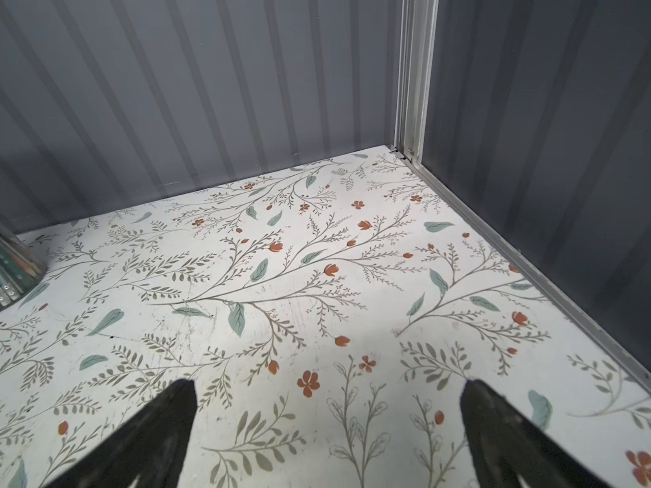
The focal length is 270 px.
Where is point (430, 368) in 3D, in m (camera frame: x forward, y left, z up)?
(0.202, -0.077, -0.086)

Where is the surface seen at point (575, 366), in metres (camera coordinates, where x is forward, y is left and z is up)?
(0.191, -0.175, -0.080)

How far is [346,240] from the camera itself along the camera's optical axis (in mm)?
309

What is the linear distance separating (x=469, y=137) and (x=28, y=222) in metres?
0.661

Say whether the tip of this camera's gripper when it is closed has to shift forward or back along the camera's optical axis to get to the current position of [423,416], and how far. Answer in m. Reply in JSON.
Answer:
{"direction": "forward", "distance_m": 0.086}

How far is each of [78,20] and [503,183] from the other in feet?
1.708

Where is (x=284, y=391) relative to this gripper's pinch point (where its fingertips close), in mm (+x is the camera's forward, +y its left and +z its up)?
(108, 30, -53)

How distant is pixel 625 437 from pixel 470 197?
0.909 ft

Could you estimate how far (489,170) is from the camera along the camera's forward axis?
0.334 m

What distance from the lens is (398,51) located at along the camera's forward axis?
409mm

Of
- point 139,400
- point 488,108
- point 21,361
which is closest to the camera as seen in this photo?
point 139,400

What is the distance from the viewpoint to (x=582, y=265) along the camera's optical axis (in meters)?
0.249

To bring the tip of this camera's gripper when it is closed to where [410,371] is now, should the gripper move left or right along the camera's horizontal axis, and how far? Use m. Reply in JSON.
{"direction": "right", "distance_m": 0.062}

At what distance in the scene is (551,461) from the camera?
6.3 cm

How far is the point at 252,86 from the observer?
39.2 cm

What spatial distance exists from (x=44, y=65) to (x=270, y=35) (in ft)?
0.890

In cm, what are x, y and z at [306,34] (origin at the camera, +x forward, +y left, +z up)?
(37.0, 2.5, 26.9)

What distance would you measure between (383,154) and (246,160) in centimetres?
22.6

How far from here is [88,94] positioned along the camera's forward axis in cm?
35.3

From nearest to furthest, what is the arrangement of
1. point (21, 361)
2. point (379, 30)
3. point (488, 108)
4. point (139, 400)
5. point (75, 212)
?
point (139, 400) < point (21, 361) < point (488, 108) < point (379, 30) < point (75, 212)

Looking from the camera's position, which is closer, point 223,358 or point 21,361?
point 223,358

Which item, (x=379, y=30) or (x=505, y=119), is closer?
(x=505, y=119)

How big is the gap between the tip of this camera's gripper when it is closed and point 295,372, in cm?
12.7

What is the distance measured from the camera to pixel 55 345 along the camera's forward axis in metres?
0.256

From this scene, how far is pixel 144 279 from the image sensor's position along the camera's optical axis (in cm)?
30.3

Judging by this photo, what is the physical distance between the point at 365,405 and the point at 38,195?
1.750ft

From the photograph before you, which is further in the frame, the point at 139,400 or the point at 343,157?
the point at 343,157
